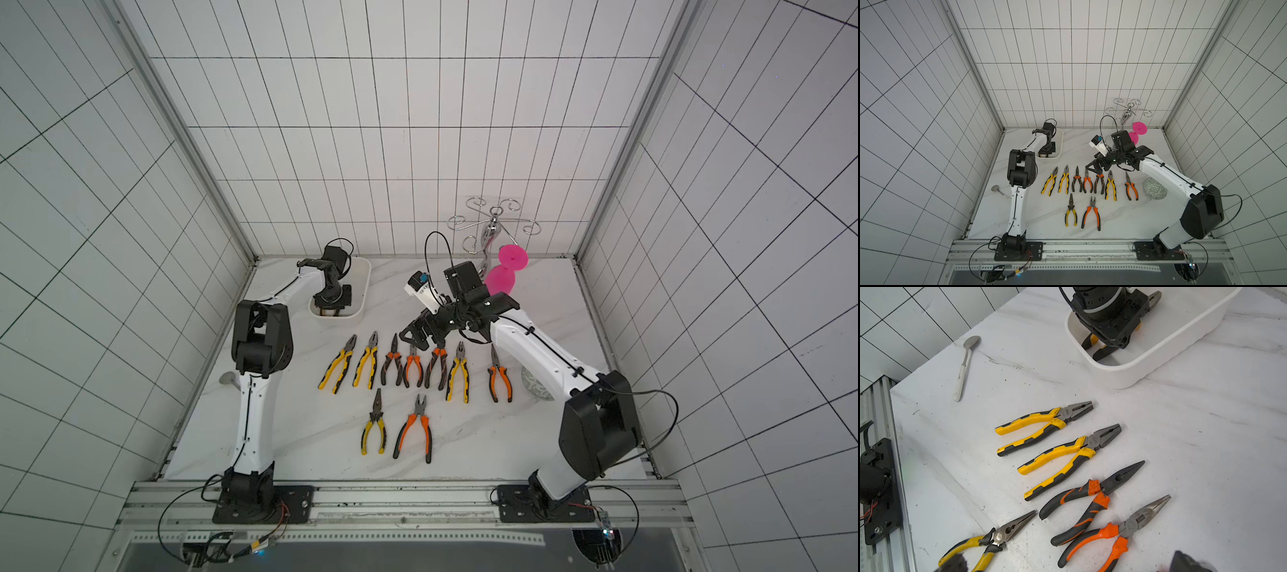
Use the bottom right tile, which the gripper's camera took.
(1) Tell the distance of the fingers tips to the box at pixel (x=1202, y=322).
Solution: 35.5cm
